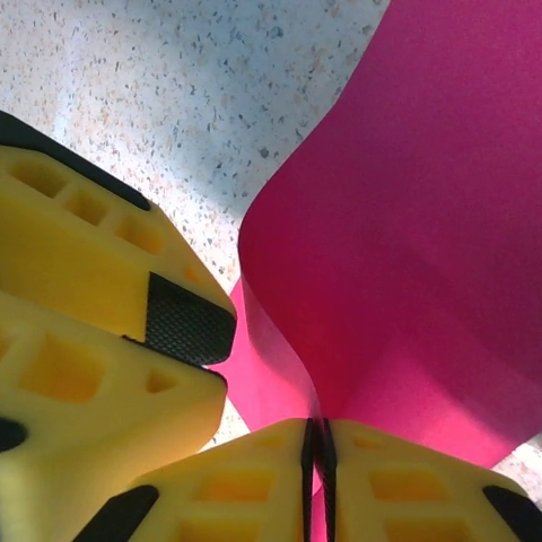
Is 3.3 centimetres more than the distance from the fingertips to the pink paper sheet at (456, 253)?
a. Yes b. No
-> b
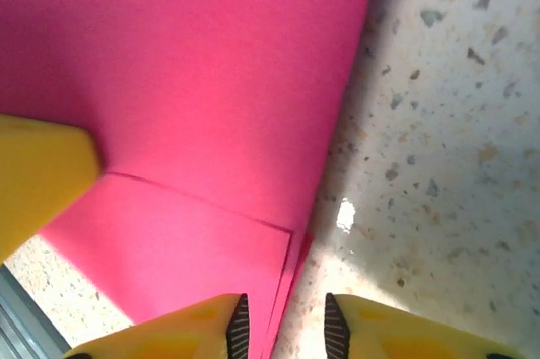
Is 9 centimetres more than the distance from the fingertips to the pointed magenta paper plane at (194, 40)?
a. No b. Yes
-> b
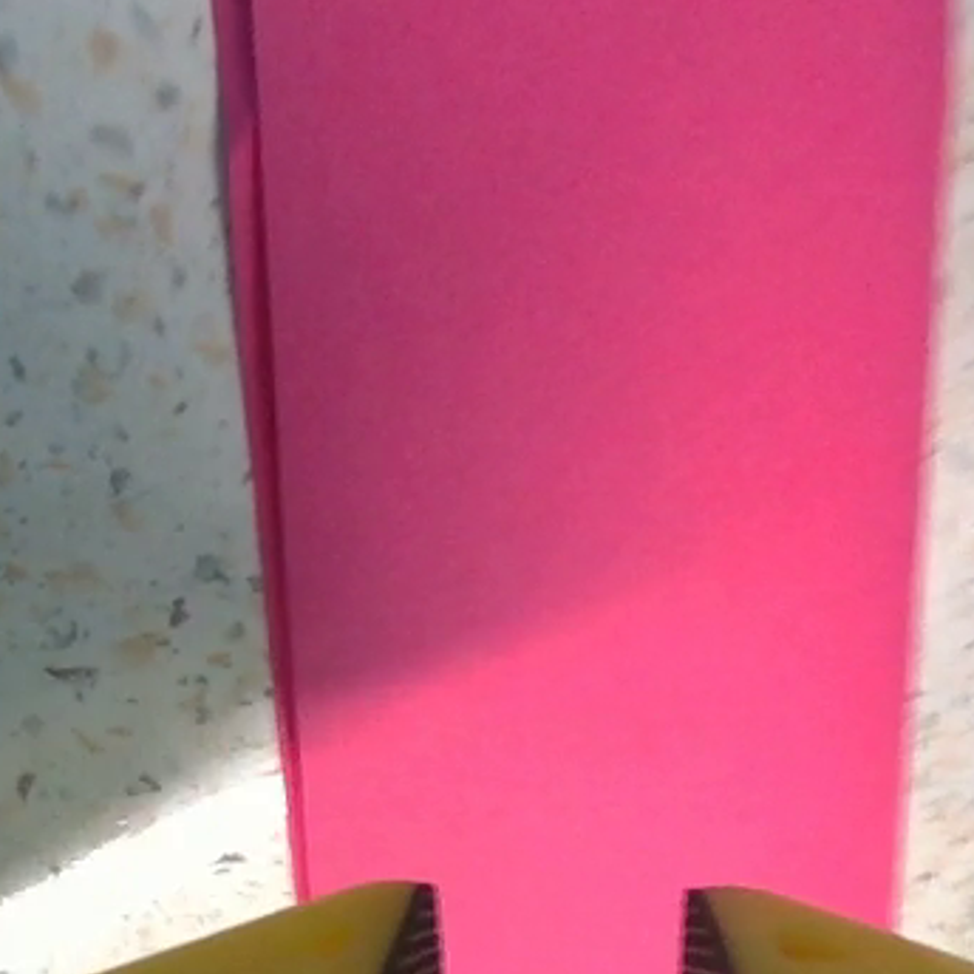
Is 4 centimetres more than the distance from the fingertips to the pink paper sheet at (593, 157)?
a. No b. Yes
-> a
